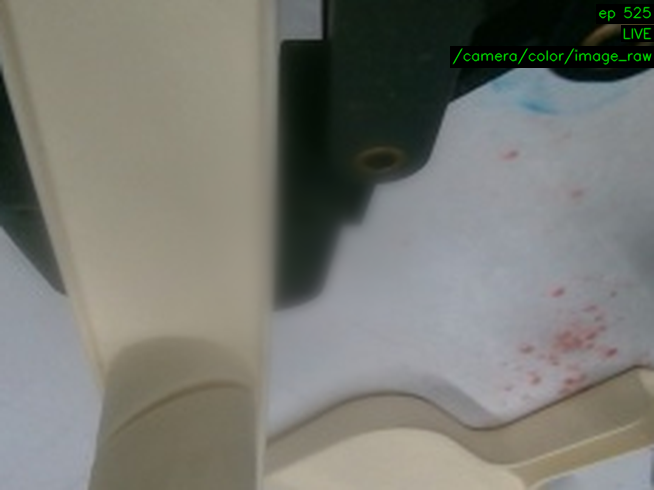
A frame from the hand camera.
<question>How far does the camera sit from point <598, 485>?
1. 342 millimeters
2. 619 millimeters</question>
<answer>1. 342 millimeters</answer>
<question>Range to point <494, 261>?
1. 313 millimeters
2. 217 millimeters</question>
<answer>2. 217 millimeters</answer>
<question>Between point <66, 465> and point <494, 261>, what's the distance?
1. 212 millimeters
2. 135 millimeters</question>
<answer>1. 212 millimeters</answer>
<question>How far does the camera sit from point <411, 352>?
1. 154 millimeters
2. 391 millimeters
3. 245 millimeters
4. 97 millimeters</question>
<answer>3. 245 millimeters</answer>
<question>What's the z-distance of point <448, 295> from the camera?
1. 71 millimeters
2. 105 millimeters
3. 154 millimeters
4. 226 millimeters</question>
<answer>4. 226 millimeters</answer>
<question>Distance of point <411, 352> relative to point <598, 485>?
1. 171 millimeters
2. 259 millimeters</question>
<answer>1. 171 millimeters</answer>
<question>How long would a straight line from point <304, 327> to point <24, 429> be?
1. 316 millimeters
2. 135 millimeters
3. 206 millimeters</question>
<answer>2. 135 millimeters</answer>
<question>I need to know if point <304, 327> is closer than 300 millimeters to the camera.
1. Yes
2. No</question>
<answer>1. Yes</answer>
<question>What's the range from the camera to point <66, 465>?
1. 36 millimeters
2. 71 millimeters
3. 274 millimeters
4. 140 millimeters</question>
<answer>3. 274 millimeters</answer>
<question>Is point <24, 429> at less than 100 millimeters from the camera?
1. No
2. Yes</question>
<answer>1. No</answer>
